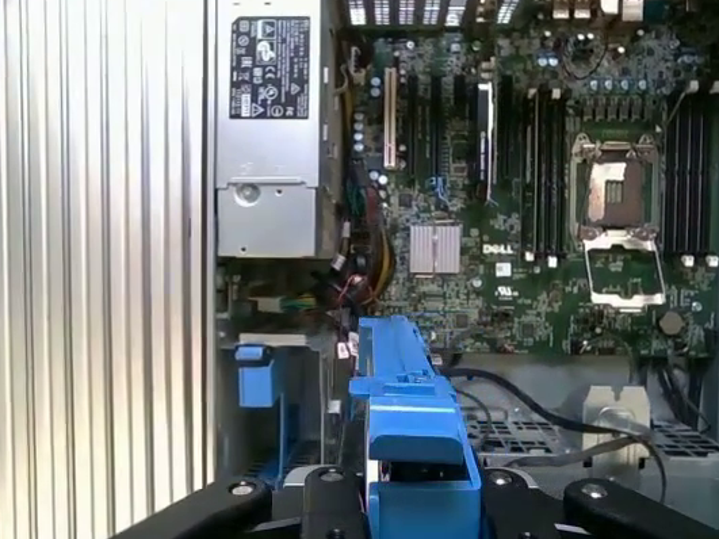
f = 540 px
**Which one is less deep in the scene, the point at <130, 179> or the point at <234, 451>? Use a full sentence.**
Of the point at <130, 179> and the point at <234, 451>, the one in front from the camera's view is the point at <234, 451>.

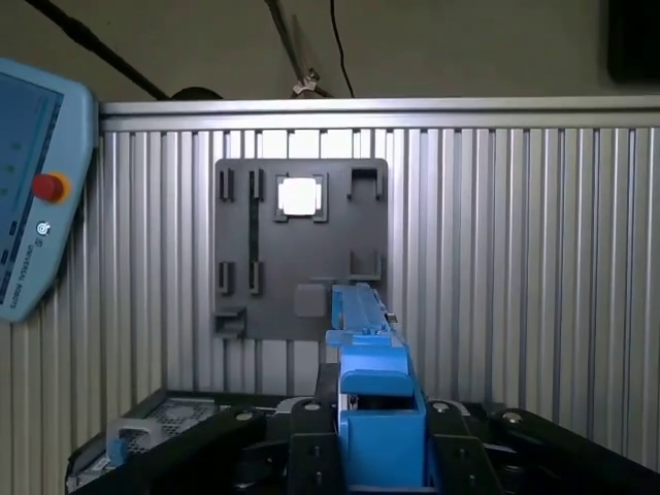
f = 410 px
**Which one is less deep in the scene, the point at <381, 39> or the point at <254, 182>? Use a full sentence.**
Of the point at <381, 39> and the point at <254, 182>, the one in front from the camera's view is the point at <254, 182>.

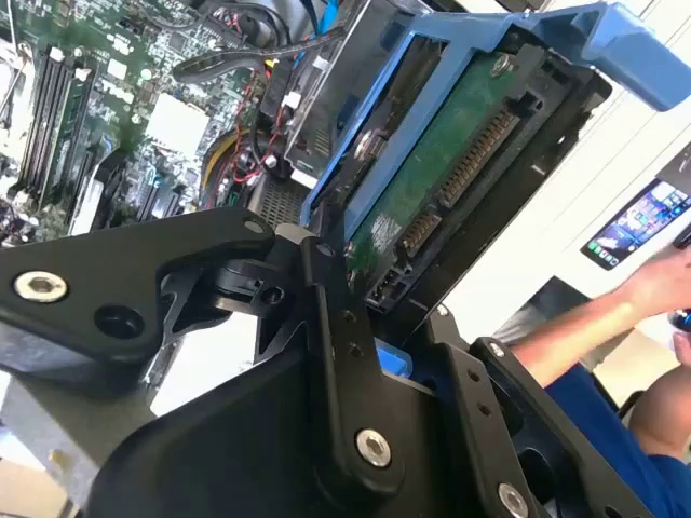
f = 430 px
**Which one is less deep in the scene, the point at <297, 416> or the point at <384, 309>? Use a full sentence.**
Of the point at <297, 416> and the point at <384, 309>, the one in front from the camera's view is the point at <297, 416>.

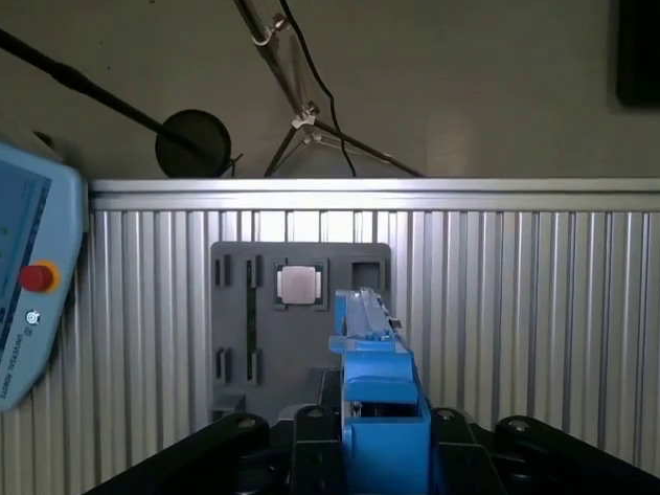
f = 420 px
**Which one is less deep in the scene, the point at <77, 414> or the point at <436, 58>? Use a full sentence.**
Of the point at <77, 414> and the point at <436, 58>, the one in front from the camera's view is the point at <77, 414>.

